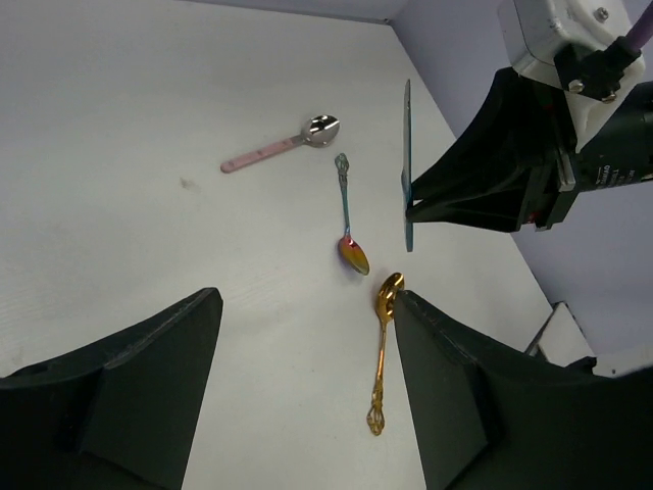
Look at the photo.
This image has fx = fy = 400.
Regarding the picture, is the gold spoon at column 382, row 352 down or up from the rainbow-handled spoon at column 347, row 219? down
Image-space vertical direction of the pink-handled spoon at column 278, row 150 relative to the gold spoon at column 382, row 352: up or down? up
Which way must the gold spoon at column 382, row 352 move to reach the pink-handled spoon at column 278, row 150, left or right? left
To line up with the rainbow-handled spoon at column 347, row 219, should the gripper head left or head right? right
